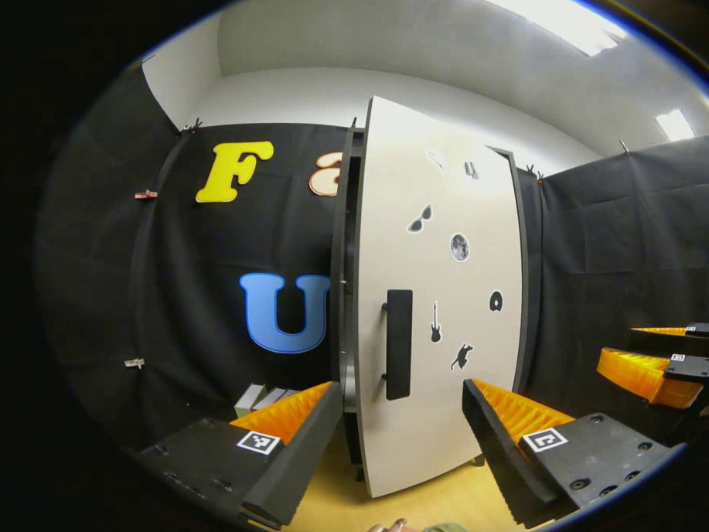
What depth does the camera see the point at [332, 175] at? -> about 911 mm
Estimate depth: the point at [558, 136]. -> about 1213 mm
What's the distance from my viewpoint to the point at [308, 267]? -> about 853 mm
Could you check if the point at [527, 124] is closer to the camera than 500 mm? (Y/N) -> N
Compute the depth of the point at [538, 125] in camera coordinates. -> about 1190 mm
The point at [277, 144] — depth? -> about 884 mm
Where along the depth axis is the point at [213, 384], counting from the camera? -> about 729 mm
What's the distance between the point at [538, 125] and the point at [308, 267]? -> about 1965 mm
